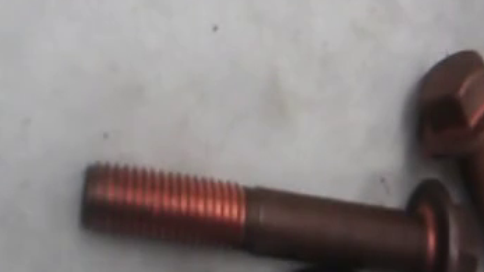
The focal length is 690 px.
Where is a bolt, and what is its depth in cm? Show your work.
Location: (427, 243)
Edge pixels: (85, 172), (476, 243)
Span in pixels = √((476 - 85)² + (243 - 172)²) = 397 px
True span ≈ 6.4 cm
Distance = focal length × true span / span in pixels = 690 × 6.4 / 397 = 11.1 cm
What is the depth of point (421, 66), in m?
0.12
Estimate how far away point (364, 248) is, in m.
0.11
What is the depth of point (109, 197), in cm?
9.8
